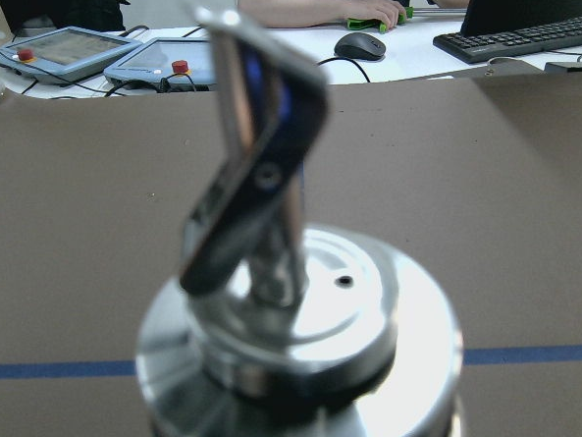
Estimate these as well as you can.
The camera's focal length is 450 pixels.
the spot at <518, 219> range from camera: 0.348 metres
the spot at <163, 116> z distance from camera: 0.524 metres
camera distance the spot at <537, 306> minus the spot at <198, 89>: -0.506 metres
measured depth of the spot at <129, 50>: 0.966 metres
